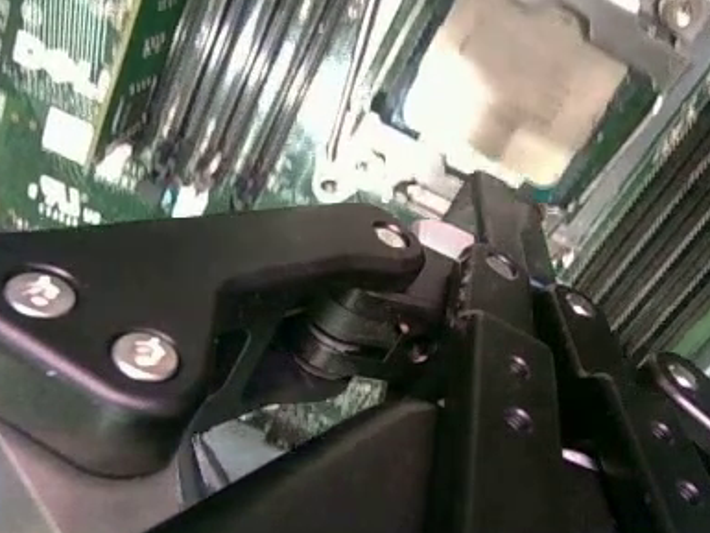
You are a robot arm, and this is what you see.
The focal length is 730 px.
Tell me the distance between the camera and the metal-framed socket at pixel <675, 4>.
(1) 15.6 cm (2) 33.5 cm (3) 7.3 cm
1
I'd like to know the distance between the metal-framed socket at pixel <675, 4> and the cpu at pixel <509, 87>.
(1) 2.8 cm (2) 4.2 cm (3) 6.2 cm
2
Give an estimate of the distance between pixel <295, 181> and pixel <393, 102>.
(1) 1.8 cm (2) 3.7 cm
2
please estimate depth for the cpu at pixel <509, 87>
(1) 44.3 cm (2) 27.4 cm (3) 16.9 cm
3
Is pixel <48, 80> less than 10 cm from the camera?
(1) No (2) Yes
1
How far is pixel <225, 366> from me, looking through this camera?
(1) 10.1 cm (2) 4.7 cm
1
Estimate how far pixel <225, 366> lies from pixel <48, 80> in the physical scene.
(1) 92.6 cm (2) 12.8 cm (3) 47.9 cm (4) 24.7 cm
2
Is pixel <677, 189> less than 10 cm from the camera?
(1) No (2) Yes
1
